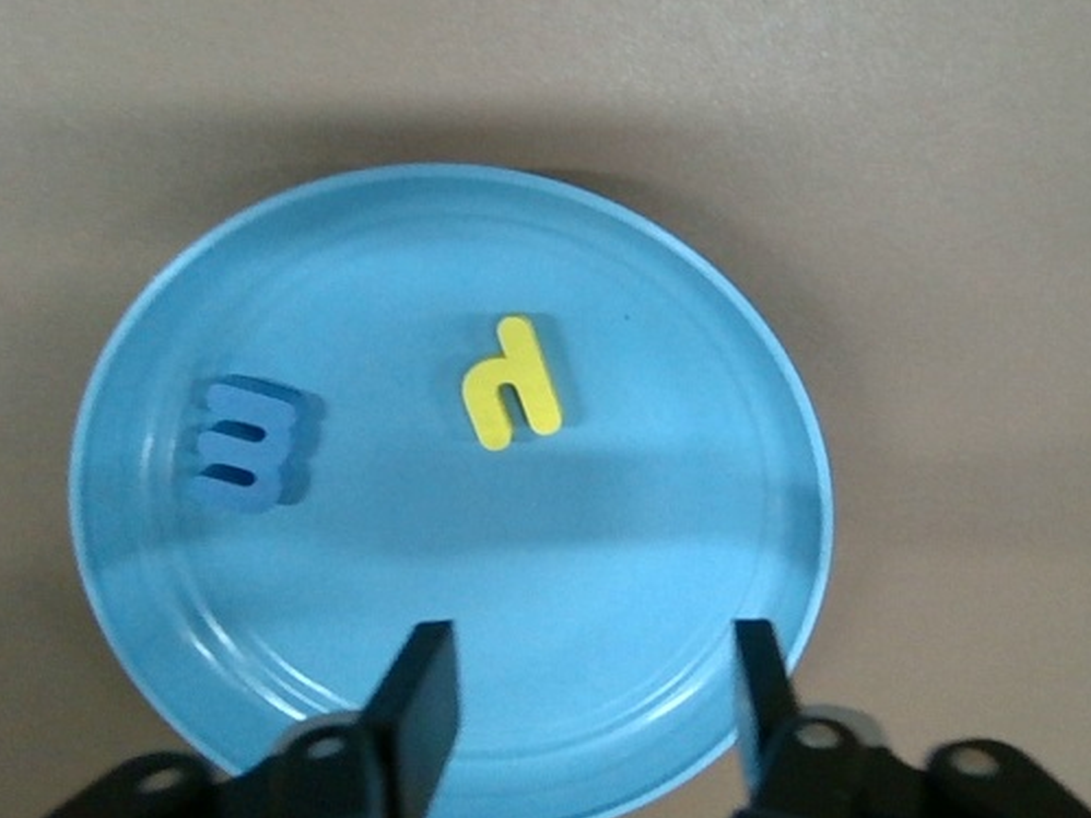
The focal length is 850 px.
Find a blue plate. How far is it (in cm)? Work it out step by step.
Location: (326, 460)
Opposite edges: (96, 372), (813, 621)
Size in the image = sqrt((813 - 96)^2 + (621 - 372)^2) = 759 px
Real size ≈ 19.3 cm
Depth = focal length * real size / size in the image = 850 * 19.3 / 759 = 21.6 cm
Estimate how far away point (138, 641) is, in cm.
22.8
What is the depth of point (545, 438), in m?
0.237
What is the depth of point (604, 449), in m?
0.239
